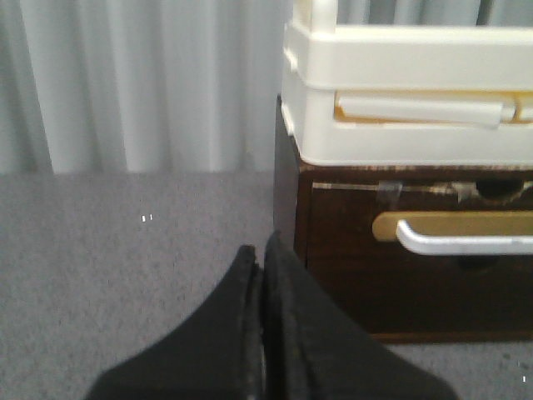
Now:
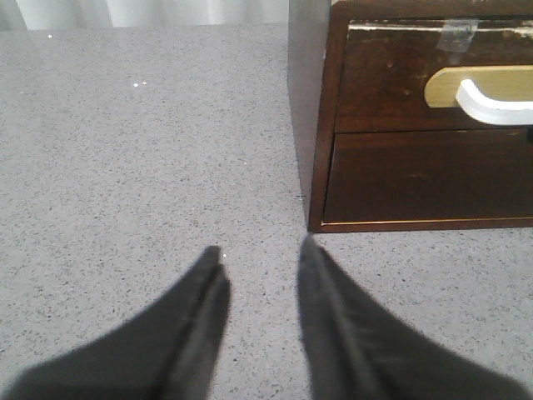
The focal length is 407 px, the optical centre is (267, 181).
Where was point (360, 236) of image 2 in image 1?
hidden
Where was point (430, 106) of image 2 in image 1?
[378, 240]
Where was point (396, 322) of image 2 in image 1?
on the gripper
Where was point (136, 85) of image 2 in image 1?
[143, 218]
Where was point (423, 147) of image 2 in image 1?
[377, 272]
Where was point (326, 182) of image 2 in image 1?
hidden
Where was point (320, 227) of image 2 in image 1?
hidden
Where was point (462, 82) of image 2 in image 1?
[398, 223]
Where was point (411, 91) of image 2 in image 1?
[362, 228]
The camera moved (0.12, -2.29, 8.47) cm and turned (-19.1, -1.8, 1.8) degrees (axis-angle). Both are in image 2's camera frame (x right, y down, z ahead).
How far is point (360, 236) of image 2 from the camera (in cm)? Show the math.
Same point in image 1: hidden, so can't triangulate
Depth by eye ≈ 37.0 cm
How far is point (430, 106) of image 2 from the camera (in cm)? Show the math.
Same point in image 1: (378, 240)
Lens distortion: small
With the camera's turn undone = (378, 240) rotated by (19.1, 1.8, -1.8) degrees = (393, 99)
Shift in x = 393 - 430 = -37 px
Pixels from centre = 393 - 267 = 126 px
Depth = (focal length × move right - pixels from centre × move ahead) / shift = (407 × 0.12 - 126 × 8.47) / (-37) = (48.84 - 1067.22) / (-37) = -1018.38 / (-37) = 27.5 cm
